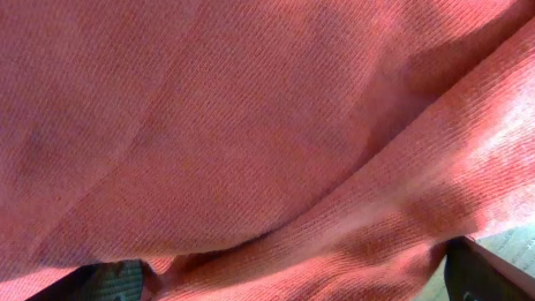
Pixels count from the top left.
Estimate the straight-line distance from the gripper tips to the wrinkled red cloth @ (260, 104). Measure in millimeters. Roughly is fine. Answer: around 44 millimeters
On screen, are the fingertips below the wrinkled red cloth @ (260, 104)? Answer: yes
